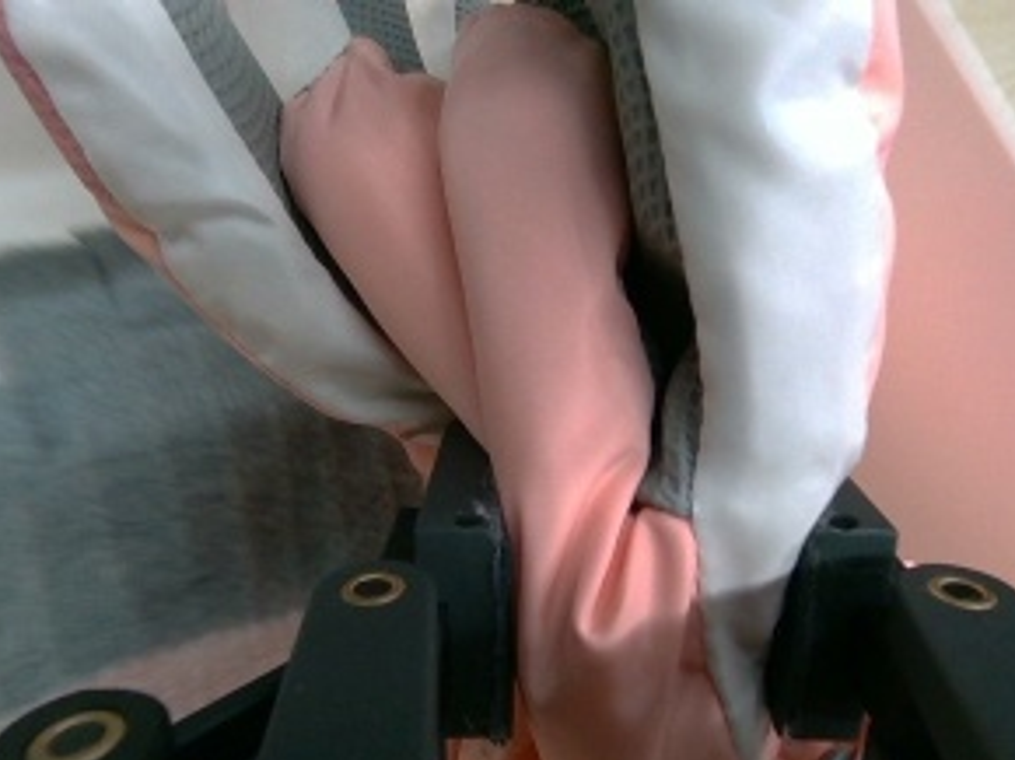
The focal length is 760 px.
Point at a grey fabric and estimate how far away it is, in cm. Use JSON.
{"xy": [124, 499], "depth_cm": 17.9}
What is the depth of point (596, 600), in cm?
7.4
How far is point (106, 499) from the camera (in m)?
0.178
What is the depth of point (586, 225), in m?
0.076
